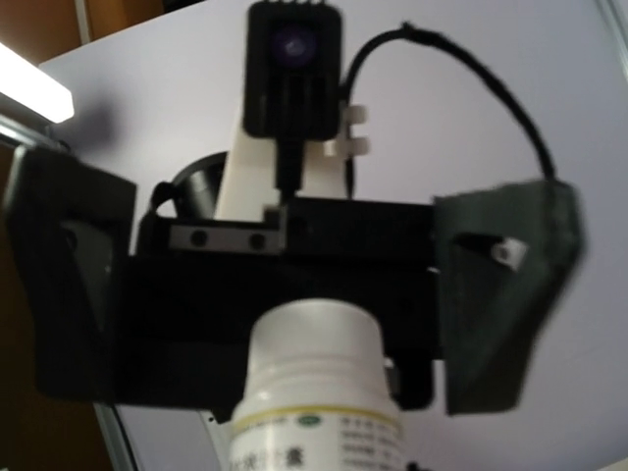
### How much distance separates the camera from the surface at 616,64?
The camera is 78.5 centimeters from the surface at 616,64.

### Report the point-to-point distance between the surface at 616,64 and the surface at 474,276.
Looks like 88.0 centimeters.

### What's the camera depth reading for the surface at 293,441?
8.1 centimeters from the camera.

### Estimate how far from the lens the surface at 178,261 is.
It's about 15.0 centimeters away.

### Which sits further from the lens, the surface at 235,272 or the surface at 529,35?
The farther one is the surface at 529,35.

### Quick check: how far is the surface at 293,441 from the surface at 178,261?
8.3 centimeters or so.

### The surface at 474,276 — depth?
Close to 13.7 centimeters.

